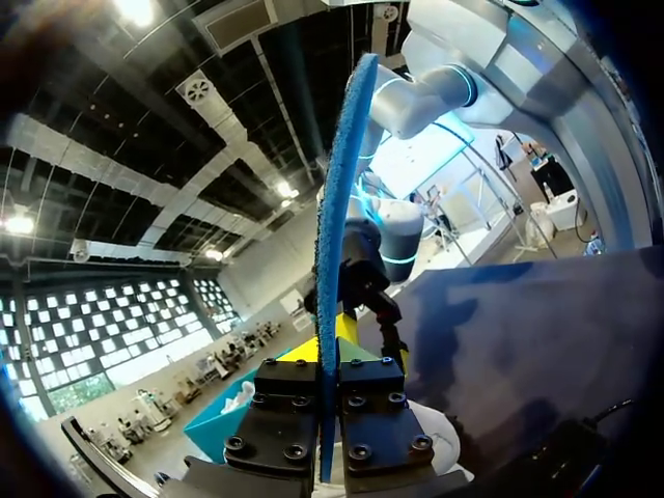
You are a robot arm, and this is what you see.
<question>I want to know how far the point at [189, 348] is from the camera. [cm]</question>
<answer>594.6 cm, roughly.</answer>
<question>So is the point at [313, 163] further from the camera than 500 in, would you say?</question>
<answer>No.</answer>
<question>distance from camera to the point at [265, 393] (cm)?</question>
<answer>Its depth is about 7.0 cm.</answer>
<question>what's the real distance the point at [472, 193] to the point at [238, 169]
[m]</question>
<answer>roughly 5.495 m</answer>
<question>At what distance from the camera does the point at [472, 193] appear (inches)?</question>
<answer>It's about 108.6 in away.</answer>
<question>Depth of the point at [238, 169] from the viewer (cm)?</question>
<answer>It's roughly 529.2 cm from the lens.</answer>
